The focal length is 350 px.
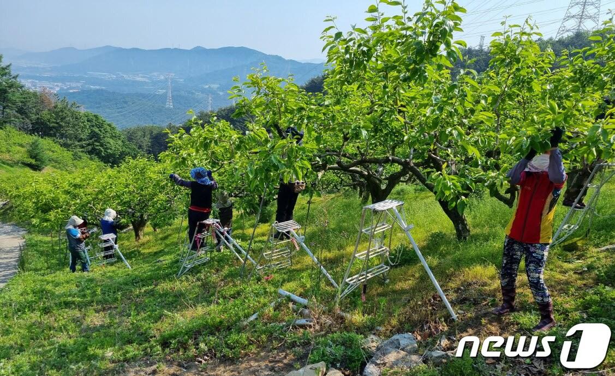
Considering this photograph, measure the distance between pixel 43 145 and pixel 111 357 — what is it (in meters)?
52.2

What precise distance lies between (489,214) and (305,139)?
17.5ft

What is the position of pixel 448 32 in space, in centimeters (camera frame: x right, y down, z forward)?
(159, -176, 400)

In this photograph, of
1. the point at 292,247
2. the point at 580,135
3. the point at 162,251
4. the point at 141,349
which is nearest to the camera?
the point at 580,135

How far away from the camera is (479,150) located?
20.1ft

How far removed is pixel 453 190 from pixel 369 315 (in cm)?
213

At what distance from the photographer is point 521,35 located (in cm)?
571

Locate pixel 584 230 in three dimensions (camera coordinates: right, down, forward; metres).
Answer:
(5.19, 0.80, 6.63)

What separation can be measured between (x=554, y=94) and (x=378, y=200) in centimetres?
433

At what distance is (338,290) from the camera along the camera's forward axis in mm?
5305

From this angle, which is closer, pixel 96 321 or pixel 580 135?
pixel 580 135

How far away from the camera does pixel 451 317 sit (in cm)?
461

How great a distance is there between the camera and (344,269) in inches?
273

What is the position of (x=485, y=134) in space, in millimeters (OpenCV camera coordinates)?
(2985, -902, 5941)

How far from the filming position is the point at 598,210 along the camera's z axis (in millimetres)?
7742

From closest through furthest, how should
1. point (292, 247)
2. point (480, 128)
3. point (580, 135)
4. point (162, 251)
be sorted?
point (580, 135) < point (480, 128) < point (292, 247) < point (162, 251)

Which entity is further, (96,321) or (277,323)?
(96,321)

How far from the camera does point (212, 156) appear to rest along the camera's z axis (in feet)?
23.8

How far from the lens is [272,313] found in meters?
5.57

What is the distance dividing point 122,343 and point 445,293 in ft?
16.4

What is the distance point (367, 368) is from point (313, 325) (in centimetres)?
130

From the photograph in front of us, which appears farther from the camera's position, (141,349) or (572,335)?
(141,349)

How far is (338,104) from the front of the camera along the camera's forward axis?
6168mm
